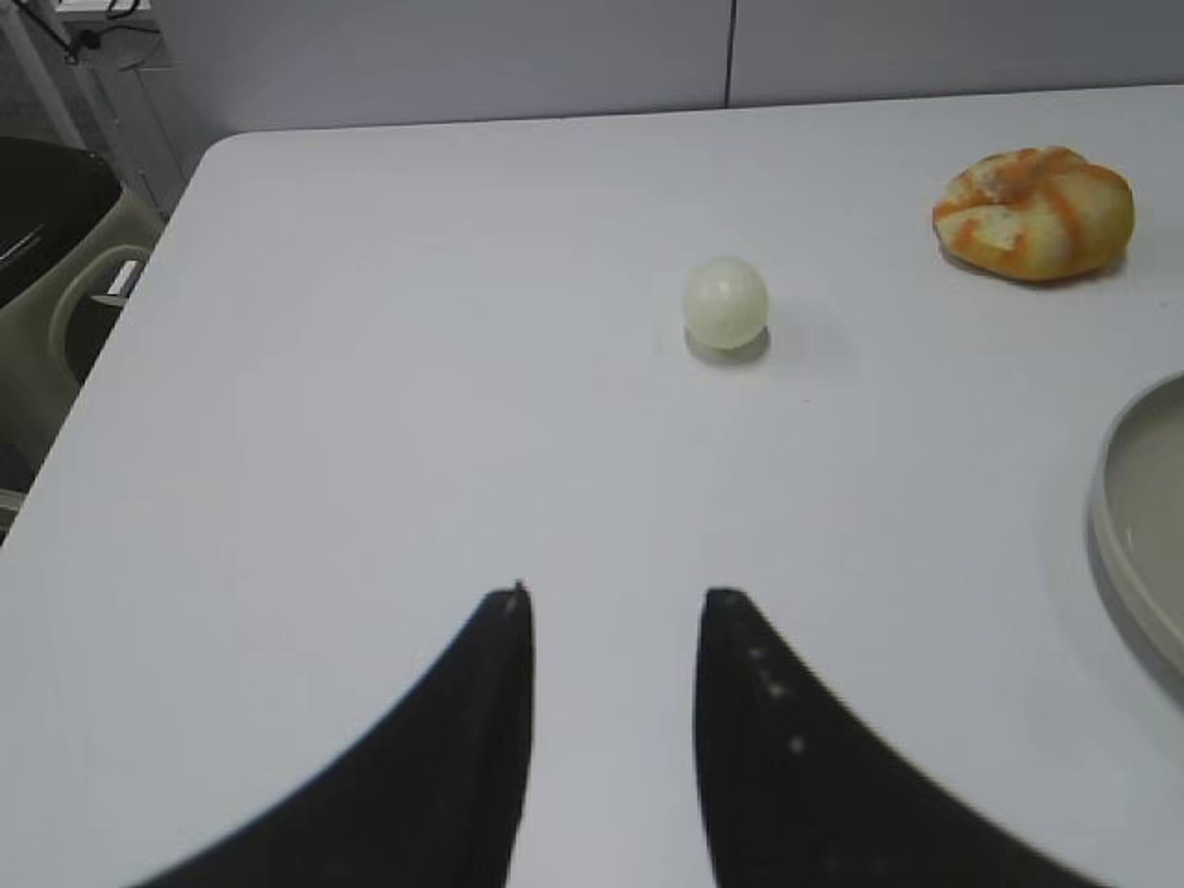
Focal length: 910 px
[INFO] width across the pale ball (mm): 42
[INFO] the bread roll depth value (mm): 483
